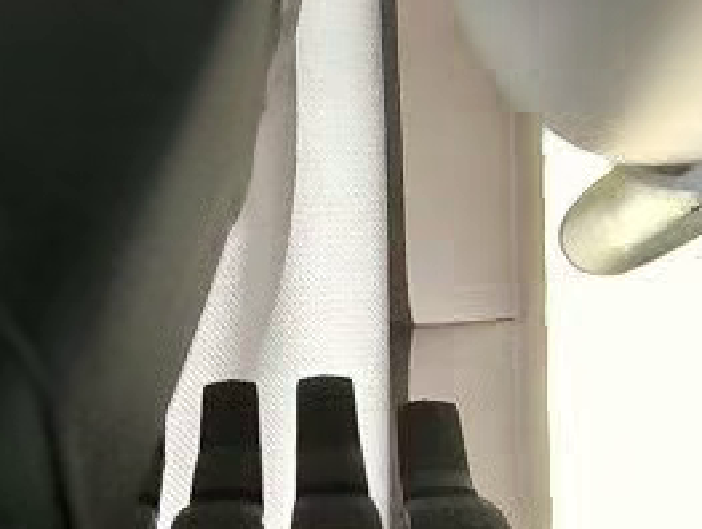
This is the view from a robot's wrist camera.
**Along the viewing direction, how far away is the surface at (337,118)?**
about 44.4 cm

**Along the viewing direction, how far away is the surface at (345,191)?**
about 44.6 cm

**Along the viewing direction, how far away is the surface at (276,196)?**
about 42.6 cm

**Along the viewing direction, how far away is the surface at (265,255)?**
about 42.1 cm

